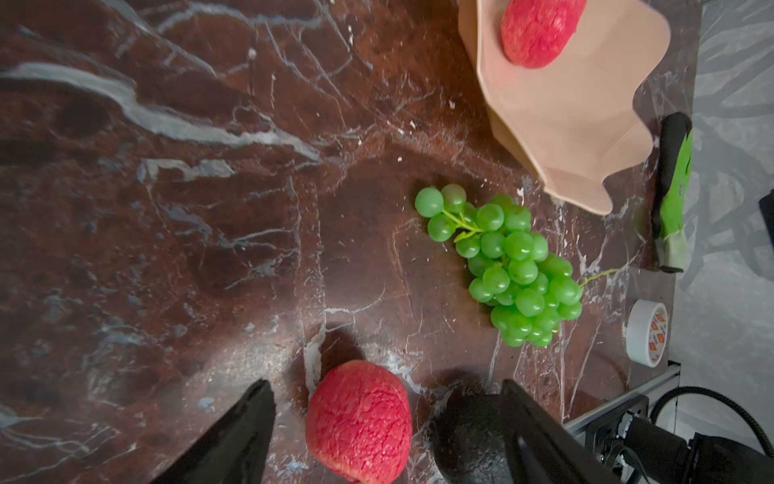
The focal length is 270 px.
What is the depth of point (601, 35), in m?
0.254
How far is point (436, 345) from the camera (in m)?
0.213
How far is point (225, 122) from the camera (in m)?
0.133
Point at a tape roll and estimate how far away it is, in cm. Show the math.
Pixel: (647, 333)
Endpoints: (640, 363), (653, 301)
Apparent size = sqrt((653 - 640)^2 + (363 - 301)^2) = 63 px
Actual size: about 9.0 cm
Distance from the camera = focal length * actual size / apparent size = 270 * 9.0 / 63 = 38.6 cm
